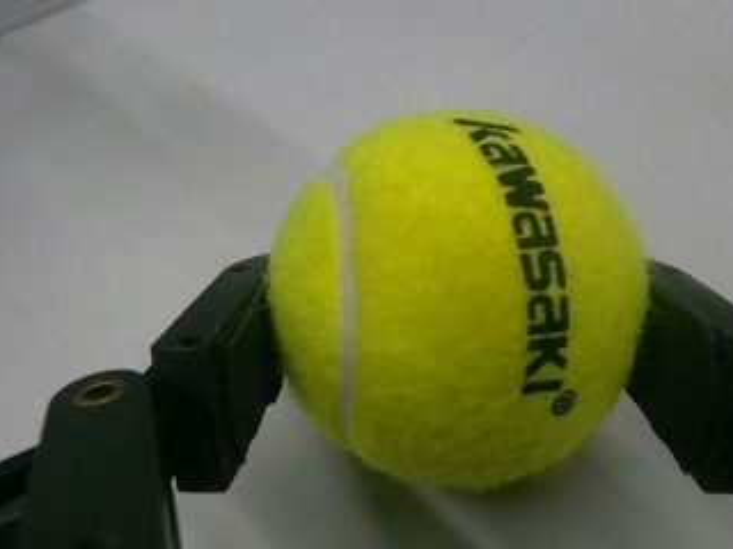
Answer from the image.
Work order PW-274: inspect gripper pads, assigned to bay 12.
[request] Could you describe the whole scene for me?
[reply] A fuzzy yellow tennis ball with a white seam and black Kawasaki lettering sits between the two dark jaws of a gripper. Behind it is a plain, pale grey-white surface with soft shadows and a few faint lines.
[request] Tell me the distance from the viewpoint to the yellow tennis ball at pixel x=461, y=298. Answer in a sentence.
[reply] It's roughly 6.2 cm from the lens.
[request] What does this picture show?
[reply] A bright yellow tennis ball with Kawasaki printed on it is held between two black gripper fingers above a pale surface.
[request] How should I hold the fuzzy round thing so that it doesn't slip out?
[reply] Grip it evenly from two opposite sides with gentle, steady pressure, since it is soft and can roll away.
[request] need distance the spot at x=76, y=408 to the spot at x=184, y=444
Tell me briefly.
[reply] Roughly 1.4 cm in a straight line.
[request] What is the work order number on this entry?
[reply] The work order number is PW-274.
[request] For this image, determine the depth of the spot at x=216, y=126. Tell me briefly.
[reply] Around 19.0 cm.
[request] Find the distance between the yellow tennis ball at pixel x=461, y=298 and the spot at x=67, y=33. Tell me briefly.
[reply] Straight line: 26.6 cm.
